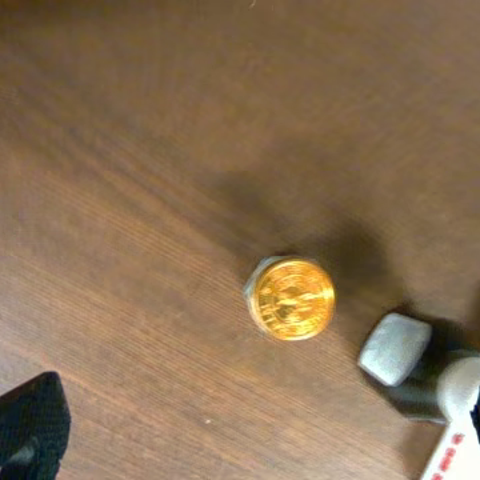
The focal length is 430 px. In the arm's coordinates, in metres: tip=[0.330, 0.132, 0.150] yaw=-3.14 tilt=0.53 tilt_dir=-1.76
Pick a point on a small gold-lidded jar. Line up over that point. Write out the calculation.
Small gold-lidded jar: at (291, 286)
Where the gripper would land: (243, 315)
Offset right in the picture ≈ 0.021 m
Offset up in the picture ≈ 0.020 m
Picture right, in the arm's axes = (cos(yaw), sin(yaw)) = (cos(-3.14), sin(-3.14)) = (-1.000, -0.002)
Picture up, in the arm's axes = (-sin(yaw), cos(yaw)) = (0.002, -1.000)
Move = offset right · picture right + offset up · picture up = 0.021 · (-1.000, -0.002) + 0.020 · (0.002, -1.000) = (-0.021, -0.020) m
New position = tip + move = (0.330, 0.132) + (-0.021, -0.020) = (0.309, 0.112) m
Distance to move = √((-0.021)² + (-0.020)²) = 0.029 m
Lined up already (within 0.02 m)? 0.029 ≥ 0.02, so no
